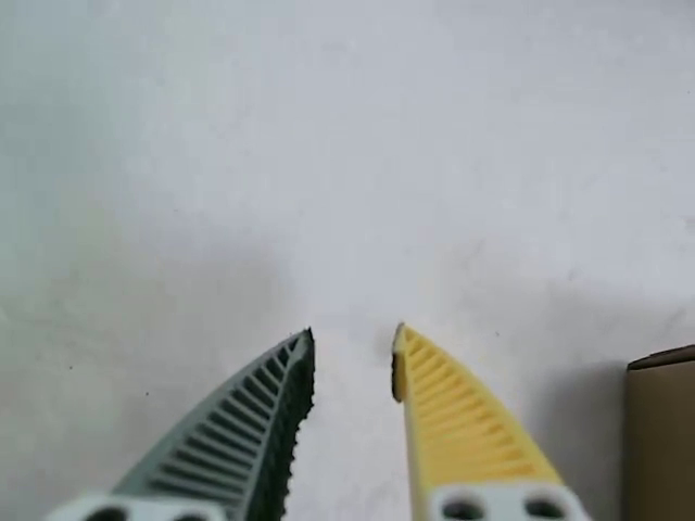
Question: Is it the case that the surface at [504, 449] is closer to the camera than the surface at [70, 45]?
Answer: Yes

Question: In this picture, how far from the camera is the surface at [279, 275]? Answer in a sentence.
Answer: It's 19.4 cm away.

Question: How far is the surface at [83, 62] located from the surface at [97, 473]? Tell me briefly.
Answer: About 16.5 cm, straight-line.

Question: what depth is the surface at [83, 62] at
Answer in a sentence.
Answer: I'd estimate 20.9 cm.

Question: The surface at [206, 251] — depth? Tell me briefly.
Answer: Somewhere near 19.3 cm.

